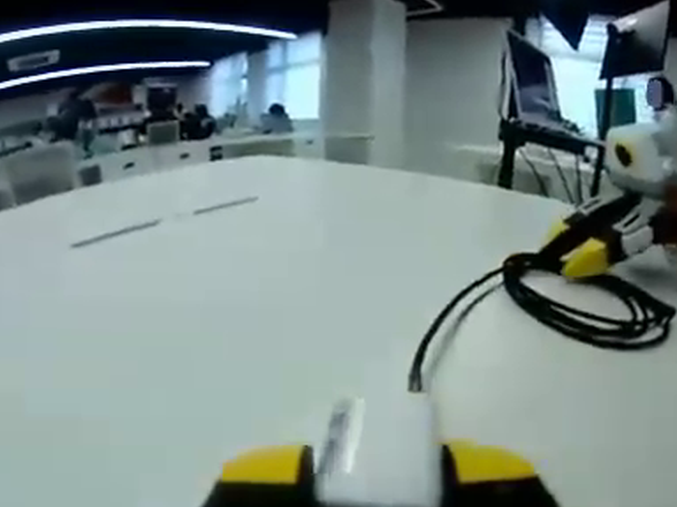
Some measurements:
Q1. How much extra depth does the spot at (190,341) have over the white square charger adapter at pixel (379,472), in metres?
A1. Approx. 0.13 metres.

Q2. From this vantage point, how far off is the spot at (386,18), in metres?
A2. Approx. 3.93 metres.

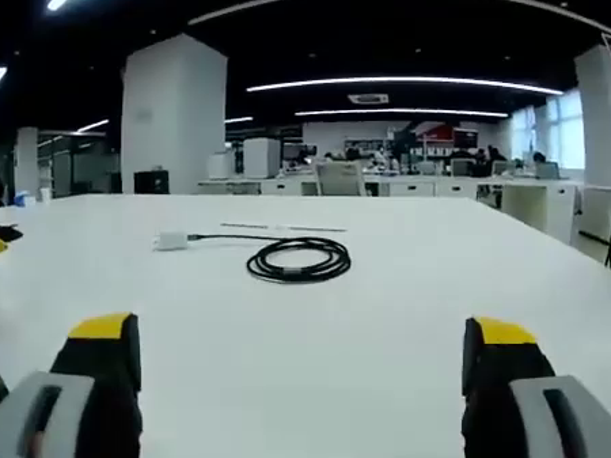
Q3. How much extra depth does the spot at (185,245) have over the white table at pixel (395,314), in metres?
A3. Approx. 0.23 metres.

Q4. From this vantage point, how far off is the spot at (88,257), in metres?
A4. Approx. 0.39 metres.

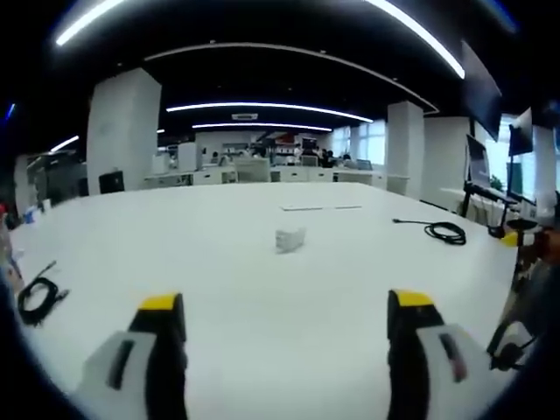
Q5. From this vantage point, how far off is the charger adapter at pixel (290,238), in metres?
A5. Approx. 0.32 metres.

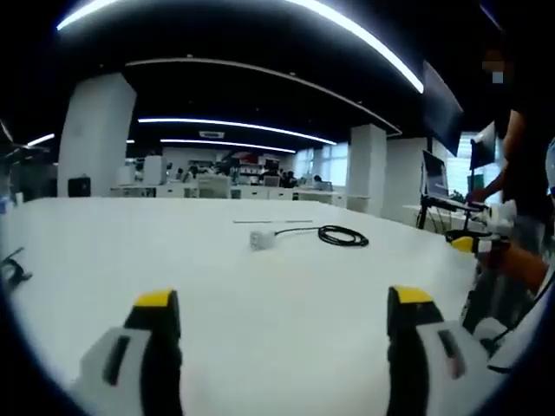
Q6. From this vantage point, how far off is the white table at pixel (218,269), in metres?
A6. Approx. 0.27 metres.

